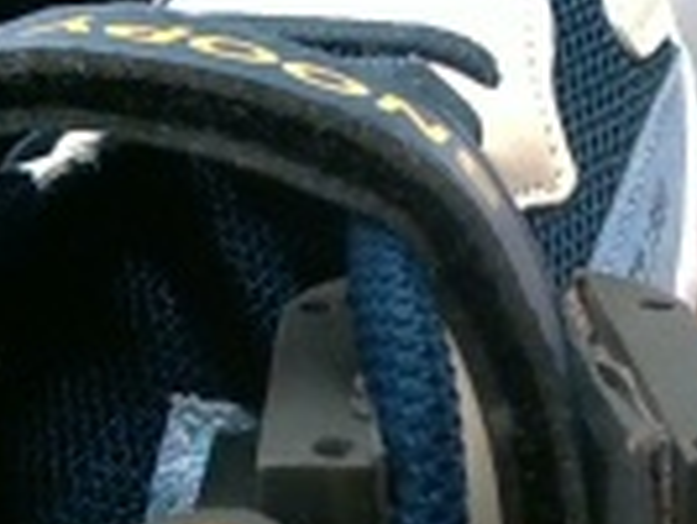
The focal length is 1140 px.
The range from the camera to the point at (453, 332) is 86 mm.
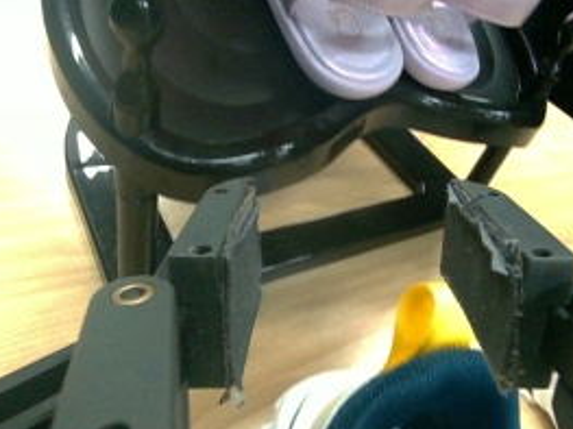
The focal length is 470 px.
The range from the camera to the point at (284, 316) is 258 mm.
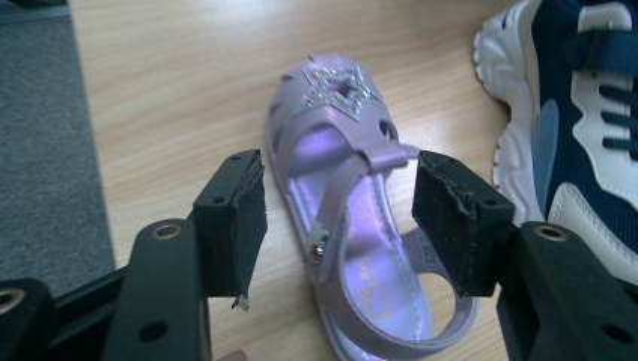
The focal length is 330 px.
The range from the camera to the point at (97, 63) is 215 mm.
